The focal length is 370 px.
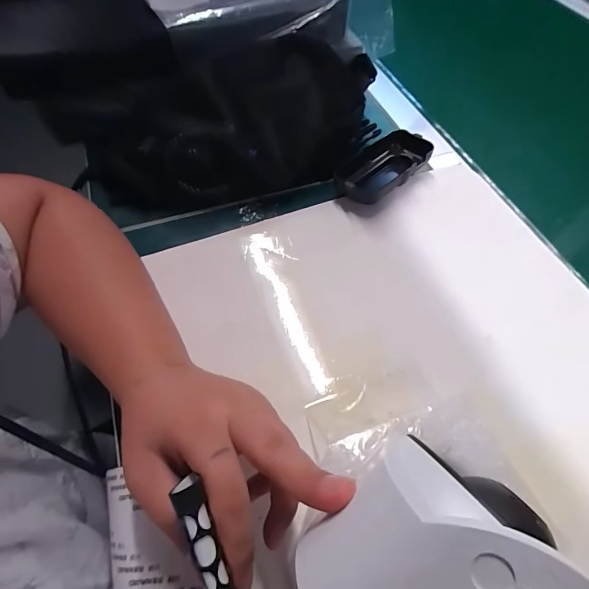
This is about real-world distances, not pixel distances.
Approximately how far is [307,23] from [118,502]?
446 mm

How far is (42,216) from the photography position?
0.853 feet

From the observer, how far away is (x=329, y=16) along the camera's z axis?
0.385m

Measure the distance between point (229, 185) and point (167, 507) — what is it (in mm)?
272

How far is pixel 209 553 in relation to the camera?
146 millimetres

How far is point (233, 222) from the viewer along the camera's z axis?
0.346 m

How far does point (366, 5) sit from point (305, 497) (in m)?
0.497

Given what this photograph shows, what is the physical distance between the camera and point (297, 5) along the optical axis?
369mm

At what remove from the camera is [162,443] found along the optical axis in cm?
17.5

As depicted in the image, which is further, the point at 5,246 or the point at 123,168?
the point at 123,168

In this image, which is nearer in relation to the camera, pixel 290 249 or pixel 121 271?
pixel 121 271

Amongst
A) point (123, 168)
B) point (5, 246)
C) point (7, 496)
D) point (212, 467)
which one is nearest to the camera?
point (212, 467)

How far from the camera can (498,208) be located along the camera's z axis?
34.3cm

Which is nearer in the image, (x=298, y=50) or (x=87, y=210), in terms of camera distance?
(x=87, y=210)

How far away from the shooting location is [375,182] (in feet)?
1.223

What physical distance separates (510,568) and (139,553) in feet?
0.653

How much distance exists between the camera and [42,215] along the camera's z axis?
0.854 feet

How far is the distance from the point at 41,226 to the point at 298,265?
19.5cm

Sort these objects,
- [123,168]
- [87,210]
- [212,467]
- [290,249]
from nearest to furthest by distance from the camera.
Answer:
[212,467], [87,210], [290,249], [123,168]

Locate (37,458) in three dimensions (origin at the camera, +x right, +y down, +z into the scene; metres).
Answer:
(-0.177, 0.113, 0.253)

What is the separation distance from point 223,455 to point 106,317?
0.135m

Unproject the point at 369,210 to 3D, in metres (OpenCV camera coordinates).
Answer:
(0.072, -0.080, 0.352)

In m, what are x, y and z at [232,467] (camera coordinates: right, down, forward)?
(-0.027, 0.076, 0.161)
